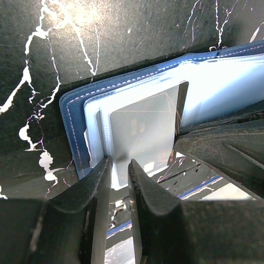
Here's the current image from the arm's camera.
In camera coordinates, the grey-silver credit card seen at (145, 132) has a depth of 14.4 cm.
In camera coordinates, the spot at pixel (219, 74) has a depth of 14.0 cm.
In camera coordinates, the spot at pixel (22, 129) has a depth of 10.6 cm.
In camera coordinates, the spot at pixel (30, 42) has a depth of 8.3 cm.
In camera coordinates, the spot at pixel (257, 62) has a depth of 13.9 cm.
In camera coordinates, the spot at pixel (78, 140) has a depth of 12.3 cm.
